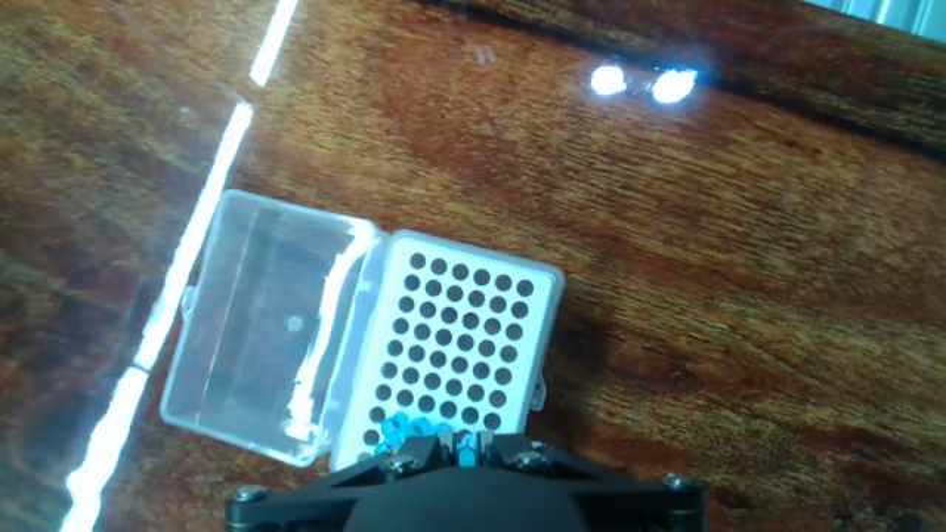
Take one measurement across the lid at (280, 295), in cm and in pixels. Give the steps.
Real size ≈ 13.5 cm
Edge pixels: (240, 445), (304, 208)
Size in the image = √((304 − 240)² + (445 − 208)²) = 245 px
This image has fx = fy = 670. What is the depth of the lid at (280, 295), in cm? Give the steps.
Distance from the camera = focal length × real size / size in the image = 670 × 13.5 / 245 = 36.9 cm
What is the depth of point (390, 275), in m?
0.315
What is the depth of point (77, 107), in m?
0.391
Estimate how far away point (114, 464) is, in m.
0.372
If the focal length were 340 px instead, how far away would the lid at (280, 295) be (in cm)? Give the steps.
Distance from the camera = focal length × real size / size in the image = 340 × 13.5 / 245 = 18.7 cm
